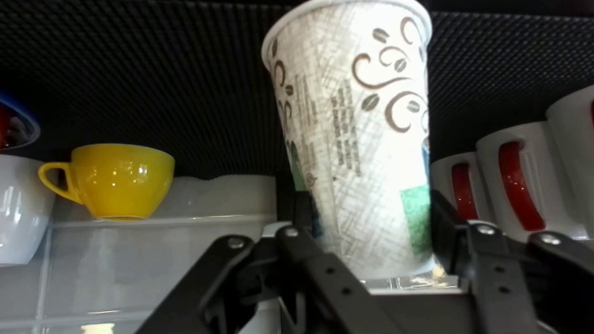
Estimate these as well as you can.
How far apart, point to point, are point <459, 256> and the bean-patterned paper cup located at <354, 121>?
0.061 m.
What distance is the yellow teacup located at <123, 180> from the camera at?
0.323 m.
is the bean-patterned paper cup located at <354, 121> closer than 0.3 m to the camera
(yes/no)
Yes.
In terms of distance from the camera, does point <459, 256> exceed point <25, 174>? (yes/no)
No.
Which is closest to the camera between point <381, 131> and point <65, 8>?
Point <381, 131>.
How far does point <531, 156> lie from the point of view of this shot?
0.284 m.
